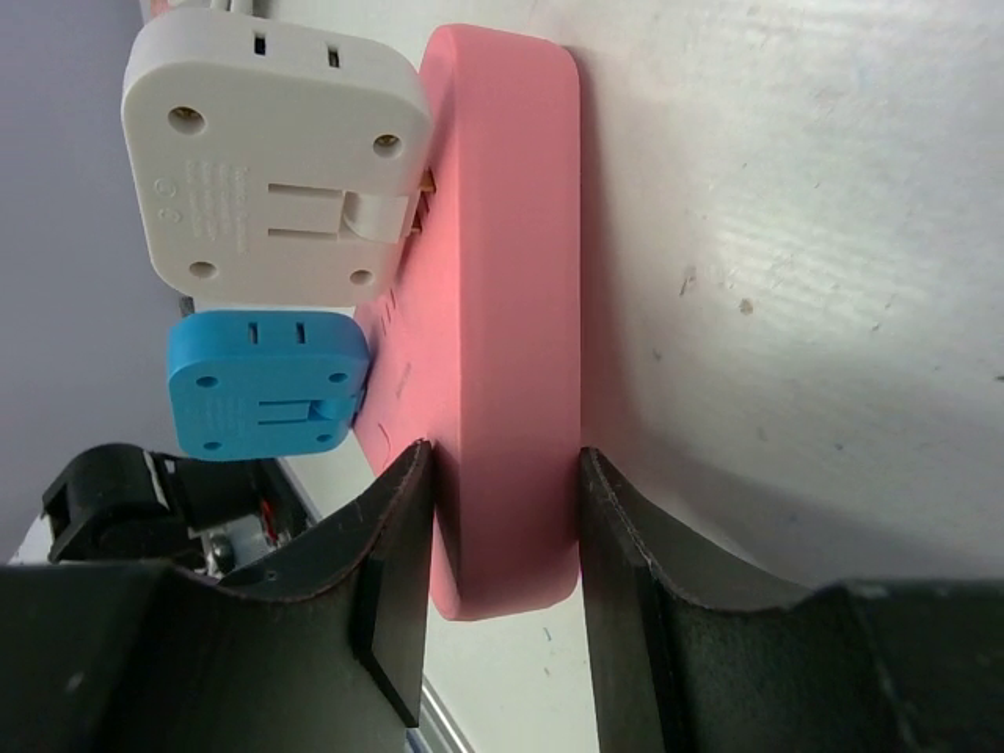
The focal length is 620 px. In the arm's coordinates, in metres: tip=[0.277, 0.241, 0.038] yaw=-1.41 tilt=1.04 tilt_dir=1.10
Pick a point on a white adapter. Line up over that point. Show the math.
White adapter: at (276, 137)
Going straight down, the gripper lands at: (601, 430)
Gap right in the image ≈ -0.015 m
Gap up in the image ≈ 0.073 m
Image right, in the arm's axes = (cos(yaw), sin(yaw)) = (cos(-1.41), sin(-1.41)) = (0.160, -0.987)
Image up, in the arm's axes = (-sin(yaw), cos(yaw)) = (0.987, 0.160)
Move = gap right × image right + gap up × image up = -0.015 × (0.160, -0.987) + 0.073 × (0.987, 0.160) = (0.070, 0.026) m
Target = tip + move = (0.277, 0.241) + (0.070, 0.026) = (0.347, 0.267) m
Distance to move = √(0.070² + 0.026²) = 0.075 m
Lined up before the move (within 0.02 m)? 0.075 ≥ 0.02, so no
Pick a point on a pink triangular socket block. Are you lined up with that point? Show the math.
Pink triangular socket block: at (472, 333)
Going straight down, the gripper lands at: (601, 430)
Gap right in the image ≈ 0.004 m
Gap up in the image ≈ 0.035 m
Image right, in the arm's axes = (cos(yaw), sin(yaw)) = (cos(-1.41), sin(-1.41)) = (0.160, -0.987)
Image up, in the arm's axes = (-sin(yaw), cos(yaw)) = (0.987, 0.160)
Move = gap right × image right + gap up × image up = 0.004 × (0.160, -0.987) + 0.035 × (0.987, 0.160) = (0.035, 0.002) m
Target = tip + move = (0.277, 0.241) + (0.035, 0.002) = (0.312, 0.243) m
Distance to move = √(0.035² + 0.002²) = 0.035 m
Lined up (within 0.02 m)? 0.035 ≥ 0.02, so no
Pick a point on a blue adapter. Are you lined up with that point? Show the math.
Blue adapter: at (262, 383)
Going straight down, the gripper lands at: (601, 430)
Gap right in the image ≈ -0.075 m
Gap up in the image ≈ 0.007 m
Image right, in the arm's axes = (cos(yaw), sin(yaw)) = (cos(-1.41), sin(-1.41)) = (0.160, -0.987)
Image up, in the arm's axes = (-sin(yaw), cos(yaw)) = (0.987, 0.160)
Move = gap right × image right + gap up × image up = -0.075 × (0.160, -0.987) + 0.007 × (0.987, 0.160) = (-0.005, 0.075) m
Target = tip + move = (0.277, 0.241) + (-0.005, 0.075) = (0.272, 0.316) m
Distance to move = √((-0.005)² + 0.075²) = 0.075 m
Lined up (within 0.02 m)? 0.075 ≥ 0.02, so no
